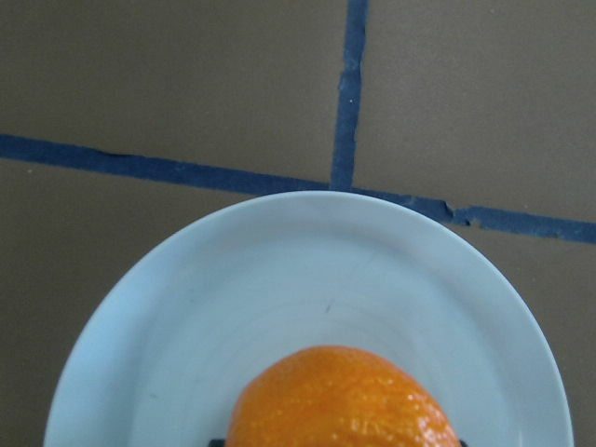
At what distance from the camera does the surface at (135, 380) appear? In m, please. I'd estimate 0.161 metres.
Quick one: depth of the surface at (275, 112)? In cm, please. It's about 18.6 centimetres away.
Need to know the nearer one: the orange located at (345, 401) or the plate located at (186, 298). The closer one is the orange.
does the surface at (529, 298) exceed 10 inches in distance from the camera No.
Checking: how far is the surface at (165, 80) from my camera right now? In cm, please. It's roughly 18.3 centimetres from the lens.
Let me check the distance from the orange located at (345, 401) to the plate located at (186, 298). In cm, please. roughly 7.2 centimetres
